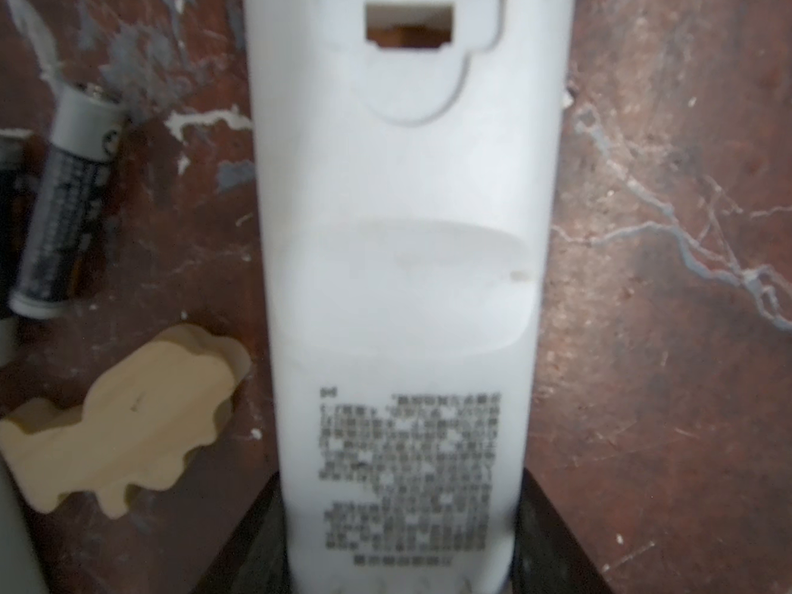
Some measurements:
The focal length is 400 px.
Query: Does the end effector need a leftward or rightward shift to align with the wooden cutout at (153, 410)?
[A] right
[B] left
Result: [B] left
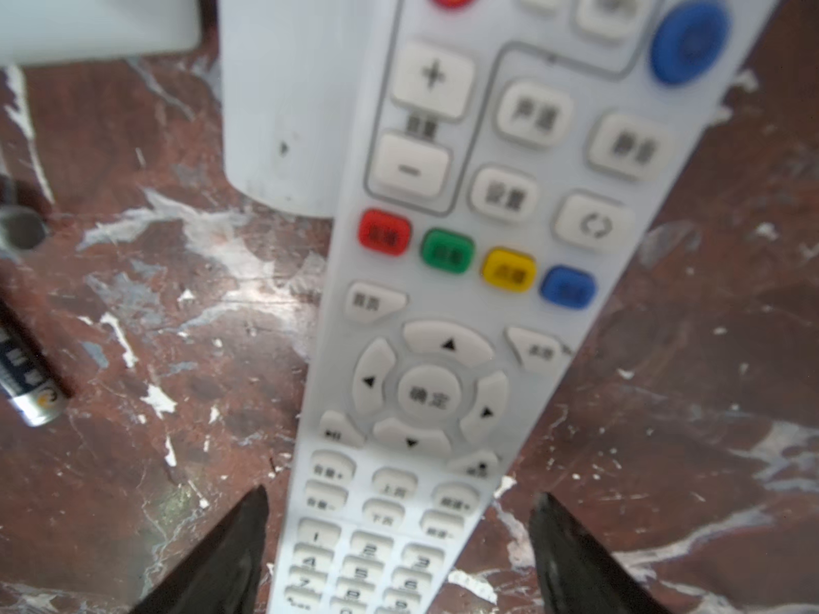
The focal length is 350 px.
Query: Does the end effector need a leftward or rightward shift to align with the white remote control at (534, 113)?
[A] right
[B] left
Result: [A] right
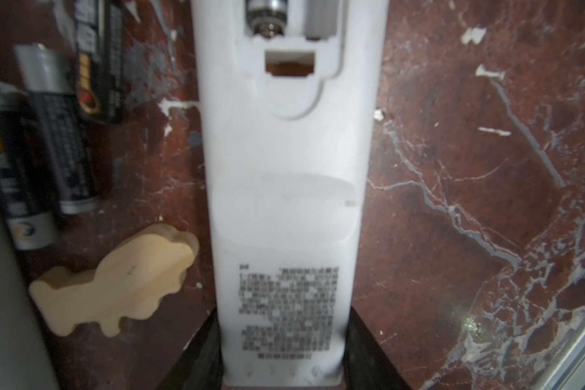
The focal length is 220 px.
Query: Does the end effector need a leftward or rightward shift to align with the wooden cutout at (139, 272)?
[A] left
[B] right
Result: [A] left
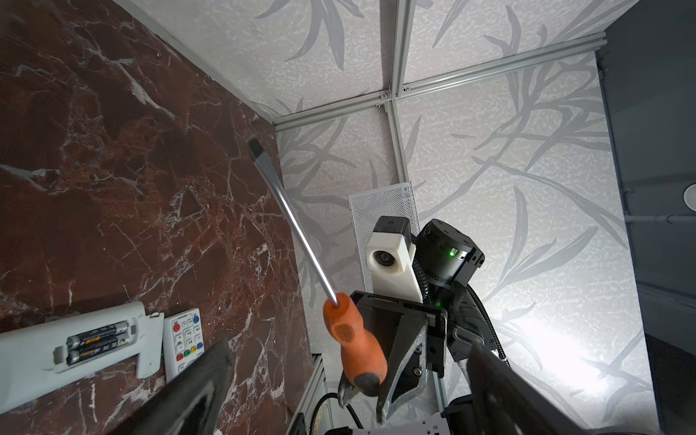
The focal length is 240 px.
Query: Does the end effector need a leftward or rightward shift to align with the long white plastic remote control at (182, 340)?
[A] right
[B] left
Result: [B] left
